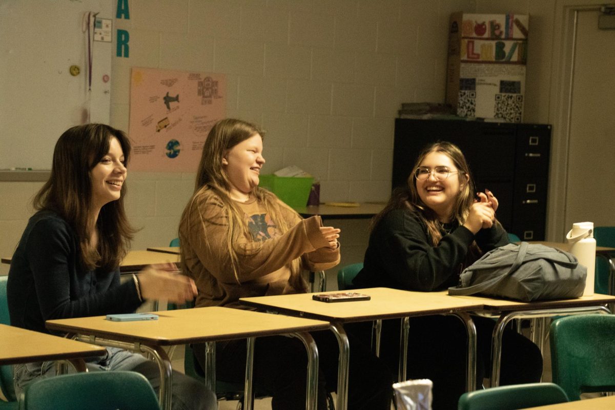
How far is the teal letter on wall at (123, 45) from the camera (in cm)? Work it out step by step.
Endpoints: (123, 29), (122, 57)
Actual size ≈ 15.7 cm
Size in pixels = sqrt((123 - 122)^2 + (57 - 29)^2) = 28 px
Focal length ≈ 1480 px
Depth = focal length * actual size / size in pixels = 1480 * 15.7 / 28 = 829.9 cm
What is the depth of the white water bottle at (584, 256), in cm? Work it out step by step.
Endpoints: (578, 222), (590, 296)
Actual size ≈ 26.6 cm
Size in pixels = sqrt((590 - 578)^2 + (296 - 222)^2) = 75 px
Depth = focal length * actual size / size in pixels = 1480 * 26.6 / 75 = 524.9 cm
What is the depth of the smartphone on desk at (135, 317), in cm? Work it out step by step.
Endpoints: (105, 318), (158, 316)
Actual size ≈ 14.4 cm
Size in pixels = sqrt((158 - 105)^2 + (318 - 316)^2) = 53 px
Depth = focal length * actual size / size in pixels = 1480 * 14.4 / 53 = 402.1 cm
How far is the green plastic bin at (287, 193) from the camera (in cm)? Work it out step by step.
Endpoints: (258, 184), (311, 189)
Actual size ≈ 32.5 cm
Size in pixels = sqrt((311 - 258)^2 + (189 - 184)^2) = 53 px
Depth = focal length * actual size / size in pixels = 1480 * 32.5 / 53 = 907.5 cm
